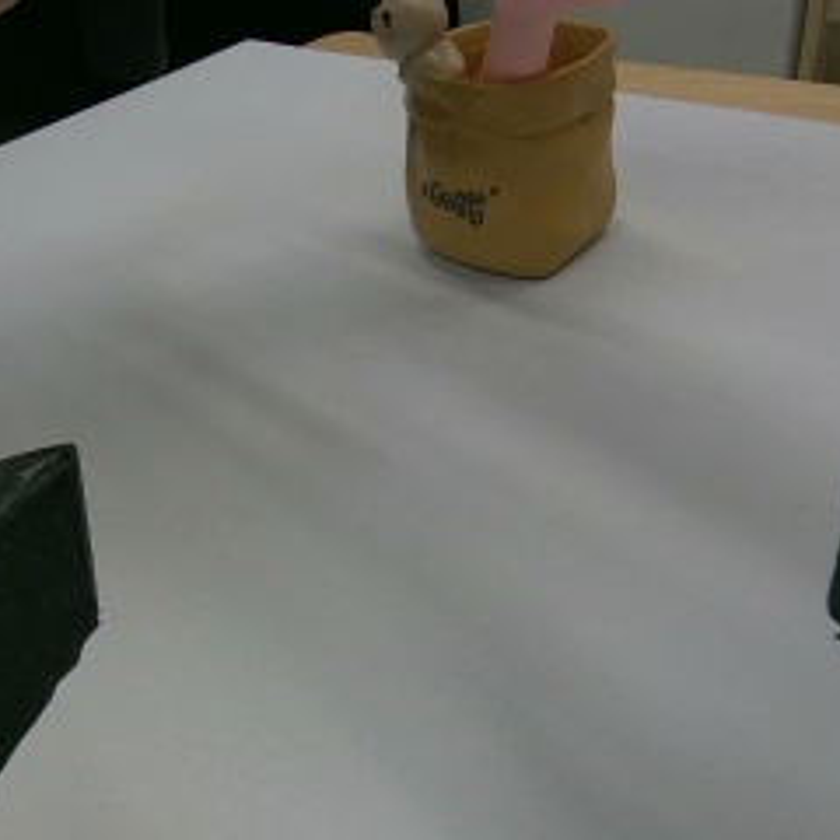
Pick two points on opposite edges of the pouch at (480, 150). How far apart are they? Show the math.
True span: about 7.6 cm
Endpoints: (407, 150), (610, 150)
Span in pixels = 610 - 407 = 203 px
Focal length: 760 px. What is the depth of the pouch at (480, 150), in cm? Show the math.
Depth = focal length * true span / span in pixels = 760 * 7.6 / 203 = 28.5 cm
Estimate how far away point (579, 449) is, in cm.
22.6
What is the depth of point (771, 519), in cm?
19.5
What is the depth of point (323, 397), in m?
0.268
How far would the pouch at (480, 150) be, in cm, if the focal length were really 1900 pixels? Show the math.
Depth = focal length * true span / span in pixels = 1900 * 7.6 / 203 = 71.1 cm
